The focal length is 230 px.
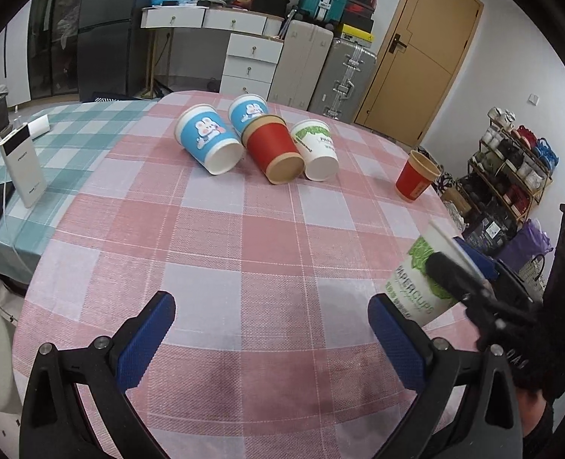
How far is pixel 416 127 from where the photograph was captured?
2.192 metres

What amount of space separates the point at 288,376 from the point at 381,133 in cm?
263.8

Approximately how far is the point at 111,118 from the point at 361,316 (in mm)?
757

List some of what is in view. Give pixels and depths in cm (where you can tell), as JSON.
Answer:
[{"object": "white power bank", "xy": [23, 166]}, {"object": "red cup", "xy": [417, 175], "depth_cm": 37.3}]

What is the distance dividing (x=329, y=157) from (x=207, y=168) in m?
0.171

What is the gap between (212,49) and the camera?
57.57 inches

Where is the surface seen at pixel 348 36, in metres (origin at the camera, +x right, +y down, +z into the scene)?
(0.499, -1.391, 1.196)

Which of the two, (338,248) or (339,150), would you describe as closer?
(338,248)

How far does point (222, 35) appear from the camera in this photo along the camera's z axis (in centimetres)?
137.2

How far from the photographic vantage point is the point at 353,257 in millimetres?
277

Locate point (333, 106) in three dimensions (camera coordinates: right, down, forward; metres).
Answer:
(0.382, -0.902, 1.513)

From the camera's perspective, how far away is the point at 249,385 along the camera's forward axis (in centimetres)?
15.4

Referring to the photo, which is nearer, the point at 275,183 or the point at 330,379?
the point at 330,379

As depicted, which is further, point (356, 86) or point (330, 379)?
point (356, 86)

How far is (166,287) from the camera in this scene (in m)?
0.185

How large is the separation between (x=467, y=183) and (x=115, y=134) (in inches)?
90.53

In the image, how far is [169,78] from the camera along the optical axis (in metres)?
1.599

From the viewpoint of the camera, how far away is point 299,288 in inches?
8.98
